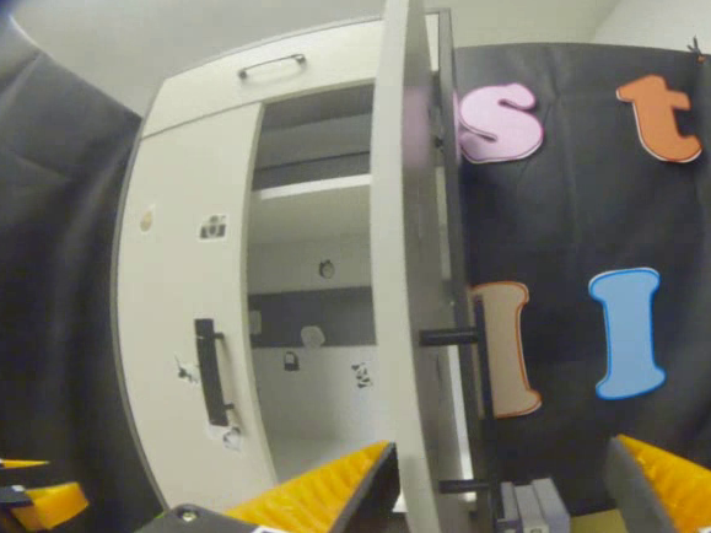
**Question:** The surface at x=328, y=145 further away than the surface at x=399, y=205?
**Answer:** Yes

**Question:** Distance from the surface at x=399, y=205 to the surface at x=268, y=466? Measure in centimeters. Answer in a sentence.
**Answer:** The surface at x=399, y=205 lies at a distance from the surface at x=268, y=466 of about 46.7 cm.

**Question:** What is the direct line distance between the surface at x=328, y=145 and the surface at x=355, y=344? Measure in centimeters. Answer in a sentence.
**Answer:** The actual distance between the surface at x=328, y=145 and the surface at x=355, y=344 is close to 42.9 cm.

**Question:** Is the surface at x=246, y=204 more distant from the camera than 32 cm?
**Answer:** Yes

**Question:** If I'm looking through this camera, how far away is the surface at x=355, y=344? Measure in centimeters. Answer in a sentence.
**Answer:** The range from the camera to the surface at x=355, y=344 is 76.0 cm.

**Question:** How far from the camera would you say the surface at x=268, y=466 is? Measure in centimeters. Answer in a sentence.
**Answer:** The distance between the lens and the surface at x=268, y=466 is 47.1 cm.

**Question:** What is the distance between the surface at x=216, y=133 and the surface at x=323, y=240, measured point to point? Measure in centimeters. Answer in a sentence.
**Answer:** In the real scene, the surface at x=216, y=133 and the surface at x=323, y=240 are separated by 32.7 cm, point to point.

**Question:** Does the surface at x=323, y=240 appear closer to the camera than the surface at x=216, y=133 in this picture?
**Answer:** No

